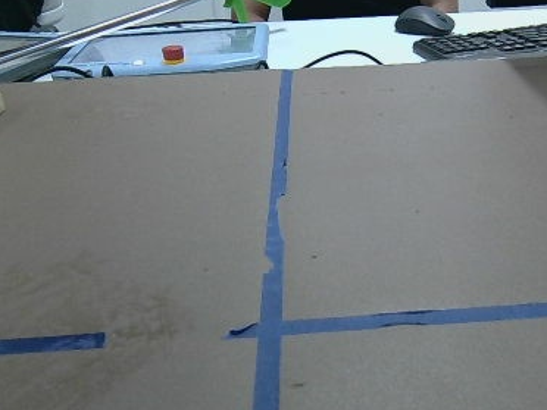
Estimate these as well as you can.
Estimate the camera's range to the surface at (172, 187). Answer in millimetres. Return JSON.

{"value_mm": 436}

If I'm looking through this camera, how far away is the surface at (121, 385) (millimetres)? Return JSON.

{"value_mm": 273}

Can you estimate how far the surface at (172, 187) is from the surface at (88, 332) (millimetres)? Return JSON.

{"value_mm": 147}

Looking at this photo, would you say the surface at (91, 93) is nearer to the camera than the surface at (88, 332)? Return JSON.

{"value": false}

Report the depth value at the surface at (241, 350). Answer in millimetres. Return JSON.

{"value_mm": 286}

Could you estimate how far the surface at (350, 227) is from the camera (millimetres)? Return JSON.

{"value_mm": 373}

how far is the surface at (350, 227) from the surface at (91, 93) in real life
Answer in millimetres. Return JSON.

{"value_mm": 339}

